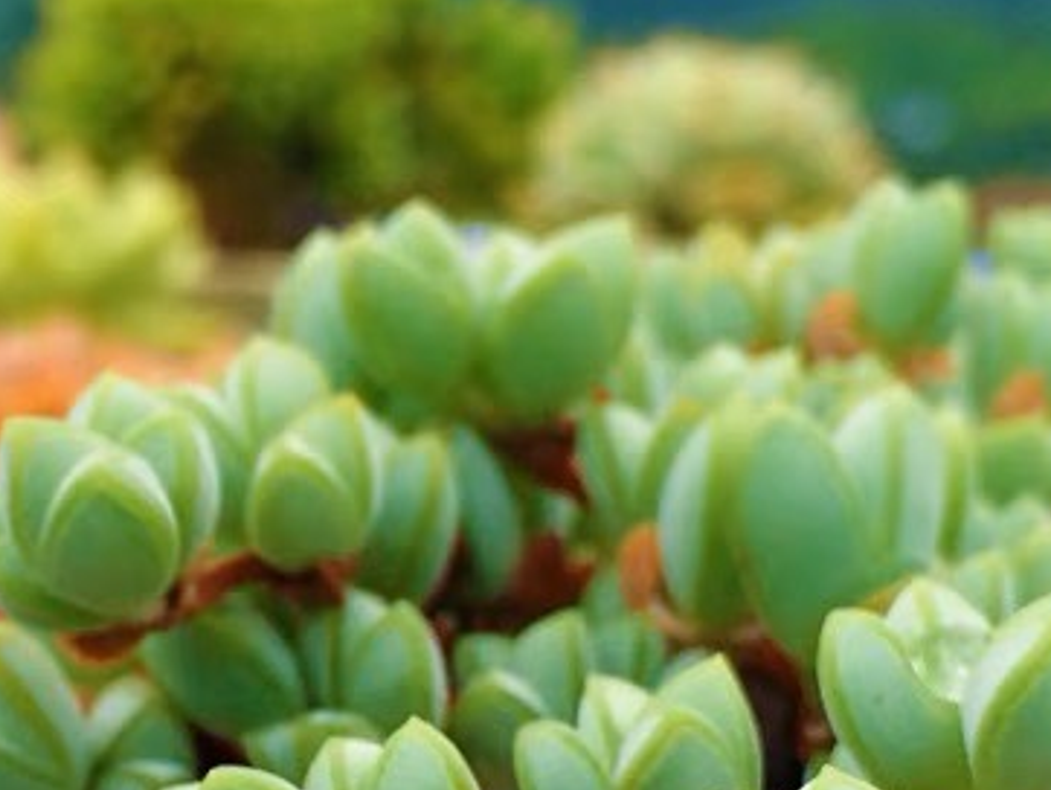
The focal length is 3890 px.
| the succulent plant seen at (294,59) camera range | 105.4 centimeters |
